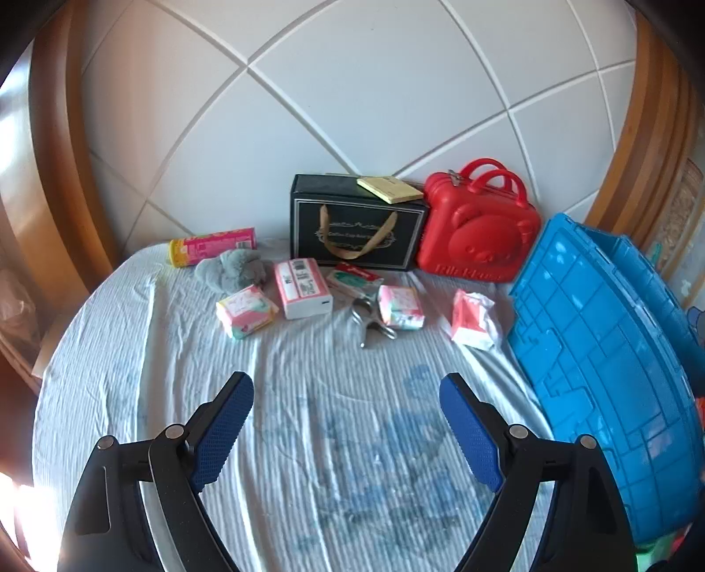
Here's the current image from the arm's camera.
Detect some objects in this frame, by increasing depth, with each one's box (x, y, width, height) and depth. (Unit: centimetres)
1. pink tissue pack: [216, 286, 63, 54], 44.9 cm
2. pink tissue pack: [451, 290, 51, 61], 48.0 cm
3. pink and white box: [275, 258, 58, 61], 48.5 cm
4. gray cloth bundle: [195, 249, 71, 45], 49.1 cm
5. pink tissue pack: [378, 285, 47, 45], 49.7 cm
6. red bear suitcase: [417, 159, 125, 123], 50.5 cm
7. yellow notepad: [357, 176, 66, 28], 51.0 cm
8. black gift box: [290, 175, 139, 95], 51.6 cm
9. pink yellow cylindrical can: [169, 227, 87, 40], 52.9 cm

